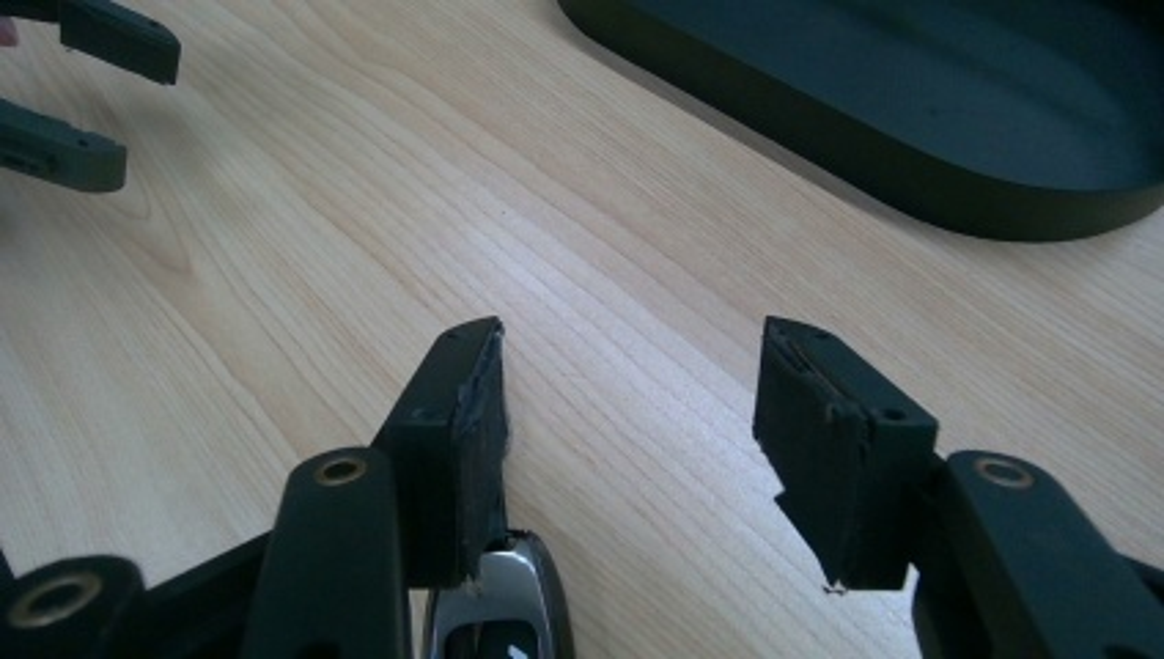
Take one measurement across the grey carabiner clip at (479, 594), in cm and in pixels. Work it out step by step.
Real size ~ 3.6 cm
Endpoints: (432, 594), (564, 594)
Size in pixels = 564 - 432 = 132 px
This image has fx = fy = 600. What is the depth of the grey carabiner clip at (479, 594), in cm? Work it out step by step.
Distance = focal length * real size / size in pixels = 600 * 3.6 / 132 = 16.4 cm
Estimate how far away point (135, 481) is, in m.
0.203
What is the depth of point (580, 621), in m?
0.173
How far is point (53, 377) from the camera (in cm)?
22.4
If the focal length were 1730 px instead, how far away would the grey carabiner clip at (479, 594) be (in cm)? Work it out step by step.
Distance = focal length * real size / size in pixels = 1730 * 3.6 / 132 = 47.2 cm
